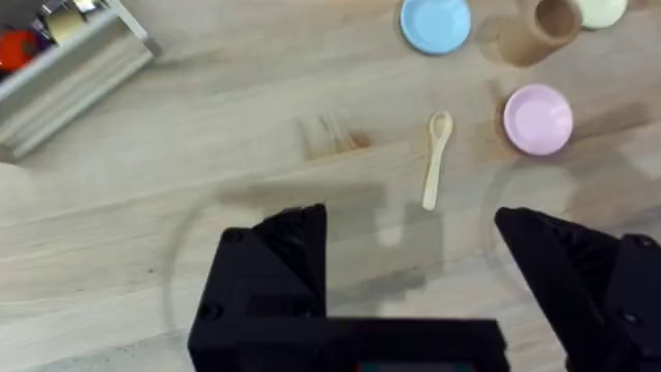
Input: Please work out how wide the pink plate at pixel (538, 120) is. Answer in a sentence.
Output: The real width of the pink plate at pixel (538, 120) is roughly 78 millimetres.
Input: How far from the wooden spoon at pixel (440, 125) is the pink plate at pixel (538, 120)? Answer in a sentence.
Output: The vector from the pink plate at pixel (538, 120) to the wooden spoon at pixel (440, 125) has a length of 112 millimetres.
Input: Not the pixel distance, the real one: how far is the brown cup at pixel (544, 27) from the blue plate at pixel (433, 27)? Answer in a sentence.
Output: Measured point to point, the brown cup at pixel (544, 27) and the blue plate at pixel (433, 27) are 122 millimetres apart.
